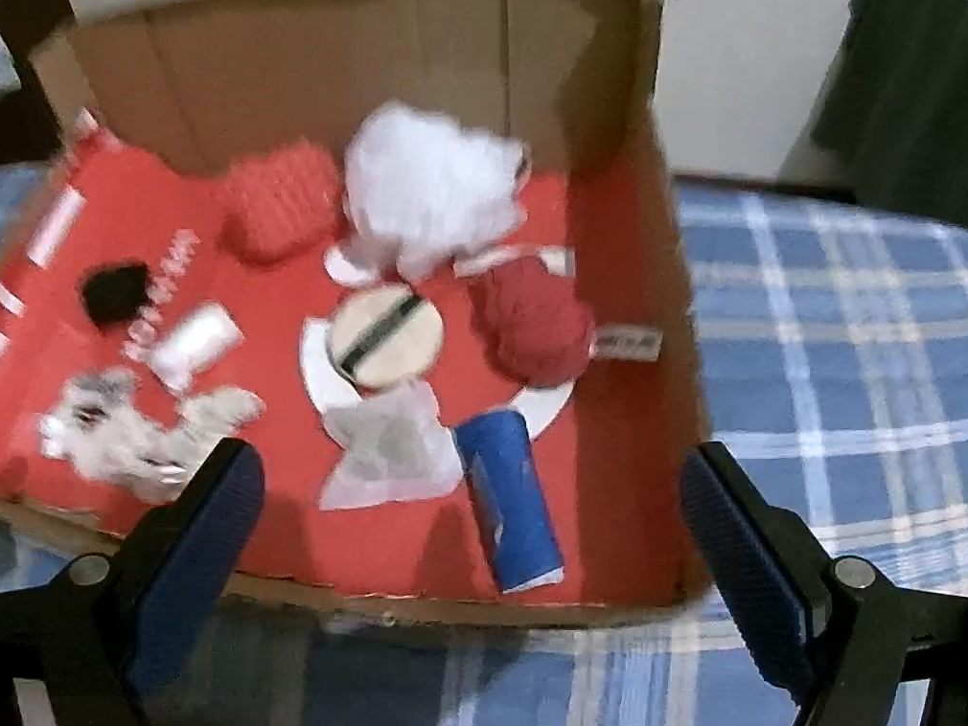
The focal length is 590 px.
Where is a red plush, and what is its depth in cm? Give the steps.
Position in the image: (539, 328)
Edges: (490, 338), (586, 304)
Size in pixels = √((586 - 490)² + (338 - 304)²) = 102 px
True size ≈ 4.6 cm
Distance from the camera = focal length × true size / size in pixels = 590 × 4.6 / 102 = 26.6 cm
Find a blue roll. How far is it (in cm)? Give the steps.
Position in the image: (496, 444)
Edges: (477, 510), (541, 492)
Size in pixels = √((541 - 477)² + (510 - 492)²) = 66 px
True size ≈ 2.6 cm
Distance from the camera = focal length × true size / size in pixels = 590 × 2.6 / 66 = 23.2 cm
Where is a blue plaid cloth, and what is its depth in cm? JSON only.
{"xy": [874, 384], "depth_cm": 25.4}
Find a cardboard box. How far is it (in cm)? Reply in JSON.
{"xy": [539, 55], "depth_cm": 29.8}
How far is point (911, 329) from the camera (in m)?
0.27
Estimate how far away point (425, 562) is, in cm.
21.7
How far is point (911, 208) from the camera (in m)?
0.84
